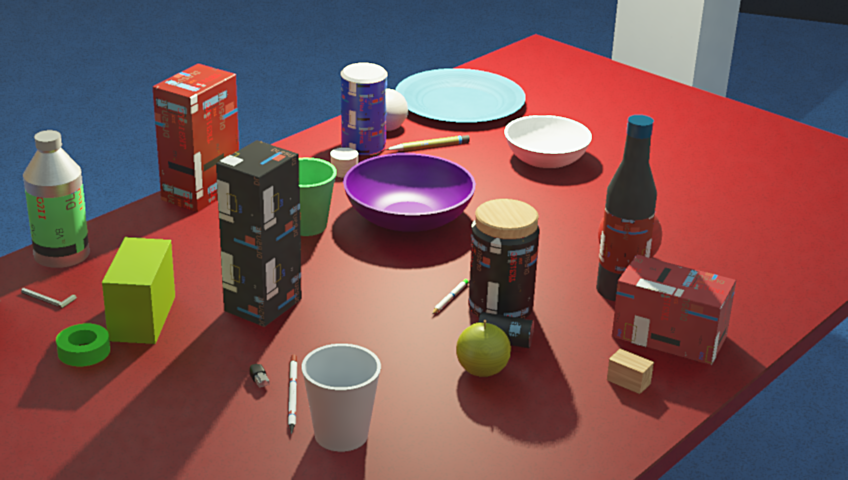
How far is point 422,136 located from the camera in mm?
2023

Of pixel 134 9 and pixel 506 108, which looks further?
pixel 134 9

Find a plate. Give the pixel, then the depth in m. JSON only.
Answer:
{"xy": [461, 95], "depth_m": 2.150}

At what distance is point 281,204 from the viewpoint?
151.9cm

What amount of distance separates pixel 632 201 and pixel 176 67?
2554mm

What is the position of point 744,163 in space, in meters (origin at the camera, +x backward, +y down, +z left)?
(-1.976, -0.113, -0.473)

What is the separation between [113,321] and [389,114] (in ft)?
2.080

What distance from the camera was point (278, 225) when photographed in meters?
1.526

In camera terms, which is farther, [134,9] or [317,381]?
[134,9]

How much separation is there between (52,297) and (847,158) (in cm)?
116.4

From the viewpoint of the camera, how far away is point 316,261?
5.566 feet

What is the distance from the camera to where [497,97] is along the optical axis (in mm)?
2143

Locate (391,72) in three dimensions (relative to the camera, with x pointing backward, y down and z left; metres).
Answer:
(-3.900, -0.488, 0.095)

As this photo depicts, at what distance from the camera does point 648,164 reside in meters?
1.564

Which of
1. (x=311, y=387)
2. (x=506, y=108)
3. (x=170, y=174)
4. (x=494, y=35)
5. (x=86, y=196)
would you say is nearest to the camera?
(x=311, y=387)

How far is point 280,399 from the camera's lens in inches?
56.85

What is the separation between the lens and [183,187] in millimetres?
1791

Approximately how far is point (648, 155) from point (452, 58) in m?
2.497
